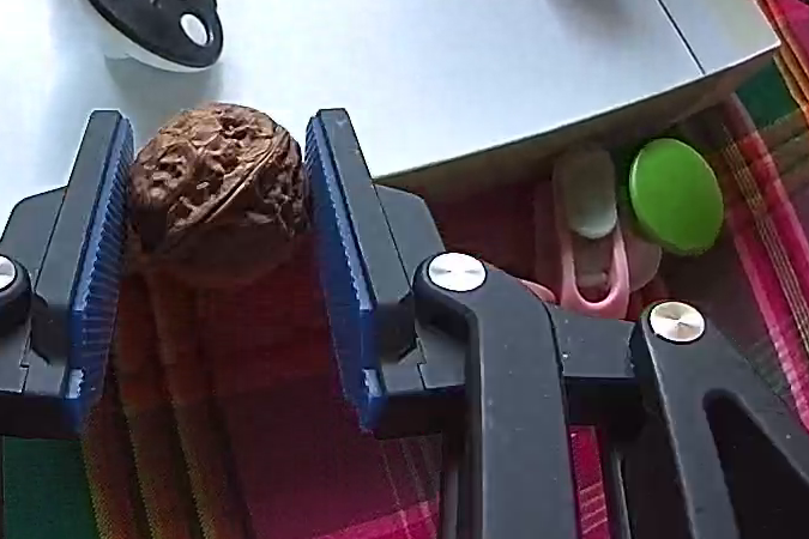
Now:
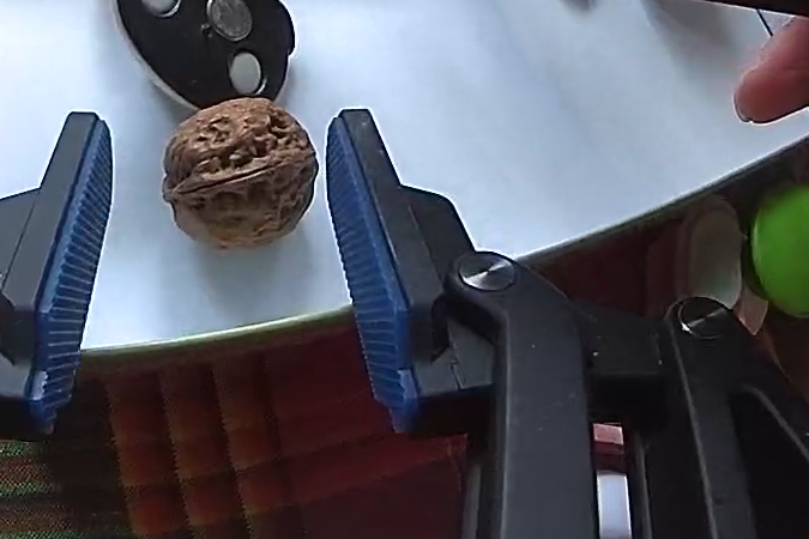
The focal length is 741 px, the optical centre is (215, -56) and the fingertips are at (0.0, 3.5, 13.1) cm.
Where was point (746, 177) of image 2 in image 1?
[622, 126]
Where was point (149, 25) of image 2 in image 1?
out of view
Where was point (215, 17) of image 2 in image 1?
out of view
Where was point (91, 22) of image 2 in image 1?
out of view
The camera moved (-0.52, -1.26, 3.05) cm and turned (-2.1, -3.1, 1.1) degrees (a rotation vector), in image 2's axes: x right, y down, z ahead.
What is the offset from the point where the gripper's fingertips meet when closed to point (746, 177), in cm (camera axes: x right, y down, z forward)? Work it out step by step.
Same point in image 1: (622, 126)
Lens distortion: too large to triangulate
Depth by eye ≈ 13.3 cm
Right of the camera ≈ 12.3 cm
Down from the camera ≈ 5.4 cm
From the fingertips = (right, down, depth) - fingertips = (12.3, 5.4, 13.3) - (0.0, 3.5, 13.1) = (12.3, 1.9, 0.2) cm
Between the fingers? no
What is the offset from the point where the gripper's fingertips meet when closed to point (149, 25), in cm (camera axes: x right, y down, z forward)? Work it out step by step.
Same point in image 1: out of view, so can't triangulate
Depth by eye ≈ 14.0 cm
Right of the camera = (x - centre x) × depth / focal length = (149 - 215) × 14.0 / 741 = -1.2 cm
Down from the camera = (y - centre y) × depth / focal length = (25 - (-56)) × 14.0 / 741 = 1.5 cm
From the fingertips = (right, down, depth) - fingertips = (-1.2, 1.5, 14.0) - (0.0, 3.5, 13.1) = (-1.2, -2.0, 0.9) cm
Between the fingers? maybe
